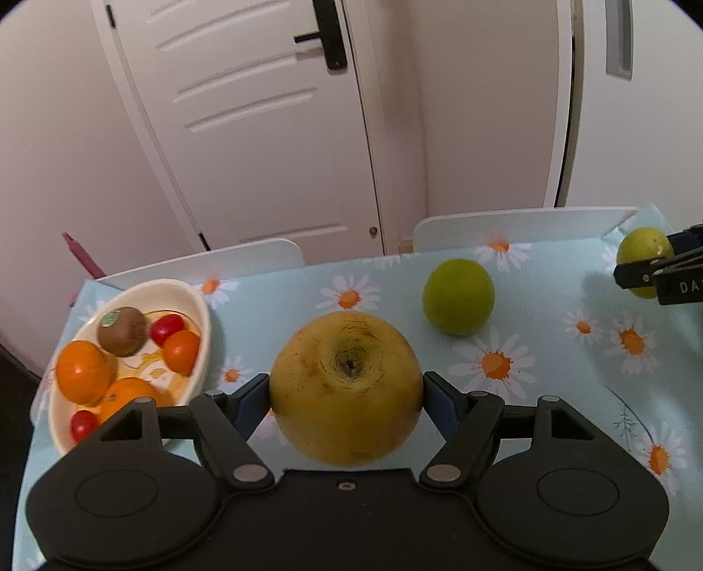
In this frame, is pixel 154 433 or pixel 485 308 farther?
pixel 485 308

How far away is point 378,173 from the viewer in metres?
1.12

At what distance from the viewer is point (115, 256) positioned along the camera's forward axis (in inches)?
33.61

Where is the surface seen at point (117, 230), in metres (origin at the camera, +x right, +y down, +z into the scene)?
(-0.752, -0.239, 0.857)

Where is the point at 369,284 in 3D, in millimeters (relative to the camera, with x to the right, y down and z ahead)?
(19, -17, 282)

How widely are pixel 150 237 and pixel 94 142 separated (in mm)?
433

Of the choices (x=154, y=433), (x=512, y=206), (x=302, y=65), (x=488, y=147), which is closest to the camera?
(x=154, y=433)

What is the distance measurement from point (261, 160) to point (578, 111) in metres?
1.04

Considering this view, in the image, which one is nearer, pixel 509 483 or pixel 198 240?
pixel 509 483

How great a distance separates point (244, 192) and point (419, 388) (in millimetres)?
1213

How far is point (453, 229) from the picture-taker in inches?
10.98

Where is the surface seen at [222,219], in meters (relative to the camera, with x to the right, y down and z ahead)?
(-0.515, -0.349, 1.251)

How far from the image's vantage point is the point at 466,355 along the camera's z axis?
22.2cm

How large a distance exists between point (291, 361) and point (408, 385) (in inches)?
1.82

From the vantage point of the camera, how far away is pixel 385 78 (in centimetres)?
85.6

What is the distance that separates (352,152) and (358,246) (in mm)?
430

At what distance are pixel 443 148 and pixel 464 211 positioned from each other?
205mm

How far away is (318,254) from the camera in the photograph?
140.7 cm

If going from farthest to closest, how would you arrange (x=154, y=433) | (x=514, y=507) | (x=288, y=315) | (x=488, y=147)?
(x=488, y=147)
(x=288, y=315)
(x=154, y=433)
(x=514, y=507)

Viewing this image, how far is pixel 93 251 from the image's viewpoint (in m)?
0.75

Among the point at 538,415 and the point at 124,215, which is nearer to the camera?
the point at 538,415

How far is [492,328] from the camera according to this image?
0.764 feet

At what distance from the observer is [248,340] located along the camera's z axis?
0.871ft
